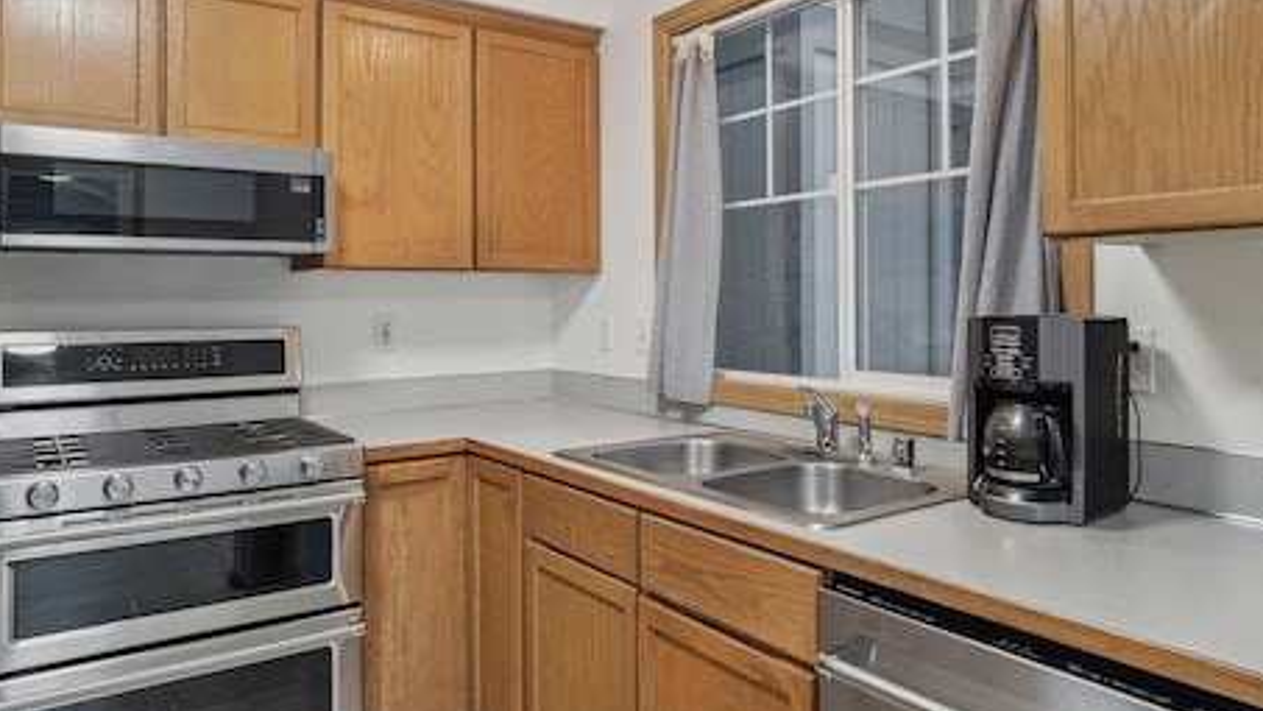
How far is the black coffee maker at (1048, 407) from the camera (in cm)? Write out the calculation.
Edges: (1048, 314), (1048, 523)
Physical size ≈ 34.4 cm
Size in the image = 523 - 314 = 209 px
Focal length ≈ 870 px
Distance = focal length · physical size / size in the image = 870 · 34.4 / 209 = 143.2 cm
